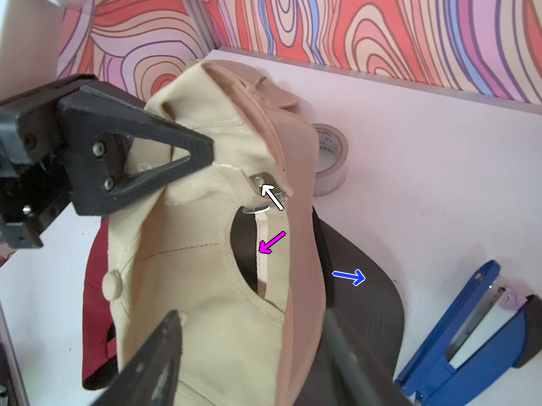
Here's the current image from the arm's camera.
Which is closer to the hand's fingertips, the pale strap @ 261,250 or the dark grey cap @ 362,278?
the pale strap

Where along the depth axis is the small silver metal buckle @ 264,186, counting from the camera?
15.8 cm

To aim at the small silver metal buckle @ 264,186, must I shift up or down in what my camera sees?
up

